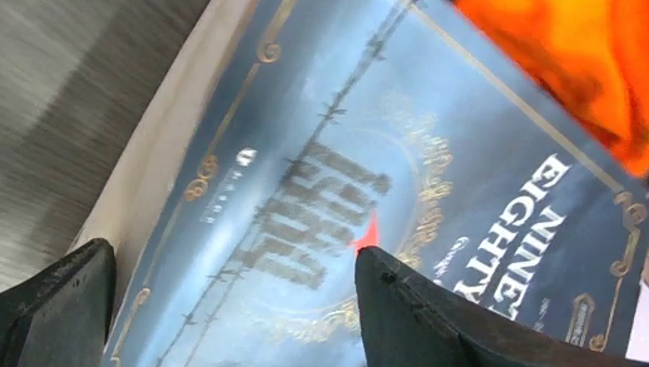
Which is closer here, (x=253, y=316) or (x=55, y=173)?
(x=55, y=173)

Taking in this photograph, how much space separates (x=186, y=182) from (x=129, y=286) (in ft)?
0.10

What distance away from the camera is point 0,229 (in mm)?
140

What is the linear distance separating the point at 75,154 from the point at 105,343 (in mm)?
52

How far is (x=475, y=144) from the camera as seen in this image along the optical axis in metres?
0.20

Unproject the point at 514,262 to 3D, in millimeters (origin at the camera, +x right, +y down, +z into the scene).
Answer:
(75, 32, 231)

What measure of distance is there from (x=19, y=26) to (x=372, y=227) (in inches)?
4.82

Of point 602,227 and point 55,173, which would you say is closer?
point 55,173

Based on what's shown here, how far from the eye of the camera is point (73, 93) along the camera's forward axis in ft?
0.43

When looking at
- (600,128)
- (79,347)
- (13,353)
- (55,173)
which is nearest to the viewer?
(13,353)

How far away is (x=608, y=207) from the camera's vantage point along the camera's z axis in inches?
9.49

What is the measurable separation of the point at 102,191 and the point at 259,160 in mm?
50

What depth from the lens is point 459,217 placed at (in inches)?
8.19

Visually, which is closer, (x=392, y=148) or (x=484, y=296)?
(x=392, y=148)

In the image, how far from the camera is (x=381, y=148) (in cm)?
17.5

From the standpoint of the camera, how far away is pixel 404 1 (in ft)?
0.51

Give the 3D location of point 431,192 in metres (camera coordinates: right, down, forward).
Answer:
(0.036, 0.003, 0.196)

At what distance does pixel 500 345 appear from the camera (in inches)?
3.10

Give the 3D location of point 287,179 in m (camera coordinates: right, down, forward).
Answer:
(-0.011, -0.001, 0.159)

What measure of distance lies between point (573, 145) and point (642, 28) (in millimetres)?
66

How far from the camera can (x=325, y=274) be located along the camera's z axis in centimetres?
18.3

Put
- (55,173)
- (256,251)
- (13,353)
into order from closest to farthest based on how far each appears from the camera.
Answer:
(13,353), (55,173), (256,251)

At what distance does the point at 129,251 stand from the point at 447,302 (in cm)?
8.3
